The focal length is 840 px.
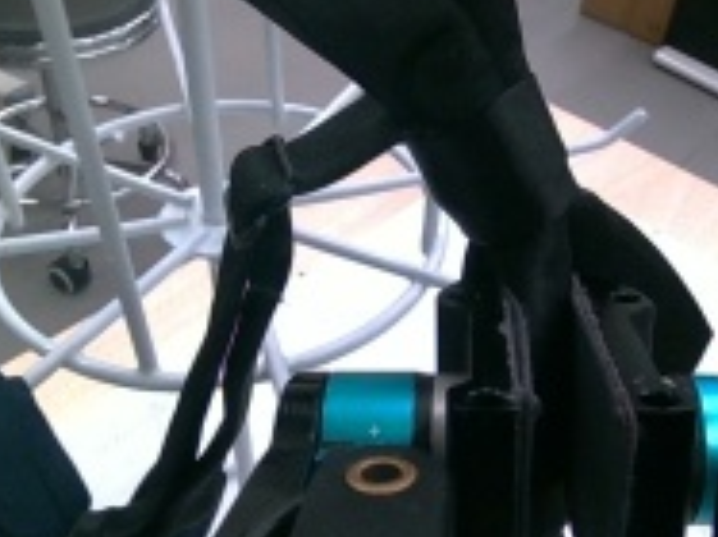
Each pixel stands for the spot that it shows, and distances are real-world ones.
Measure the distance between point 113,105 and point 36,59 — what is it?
452 millimetres

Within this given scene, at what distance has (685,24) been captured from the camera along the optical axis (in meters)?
1.997

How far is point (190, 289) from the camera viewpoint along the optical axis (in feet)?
1.612

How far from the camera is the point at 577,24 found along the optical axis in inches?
86.18

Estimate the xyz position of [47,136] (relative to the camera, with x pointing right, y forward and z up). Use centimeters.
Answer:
(-51.1, 146.8, 21.8)

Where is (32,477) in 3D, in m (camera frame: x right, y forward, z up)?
(-0.056, 0.150, -0.037)

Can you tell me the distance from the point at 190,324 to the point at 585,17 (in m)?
2.024

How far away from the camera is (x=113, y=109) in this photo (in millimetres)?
1580

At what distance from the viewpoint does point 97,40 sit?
115.9cm

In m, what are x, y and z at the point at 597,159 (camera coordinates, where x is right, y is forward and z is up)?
(0.180, 0.617, 0.082)

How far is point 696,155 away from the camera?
175.1 cm

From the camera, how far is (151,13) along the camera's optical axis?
121.4 cm

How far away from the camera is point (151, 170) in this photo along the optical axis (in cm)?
147.5

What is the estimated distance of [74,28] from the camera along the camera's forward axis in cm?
114.4
